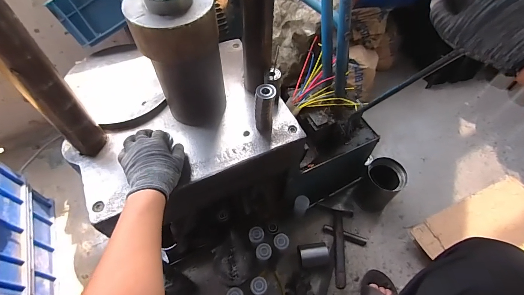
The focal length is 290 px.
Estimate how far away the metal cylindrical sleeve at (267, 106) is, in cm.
60.9
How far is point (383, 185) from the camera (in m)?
0.91
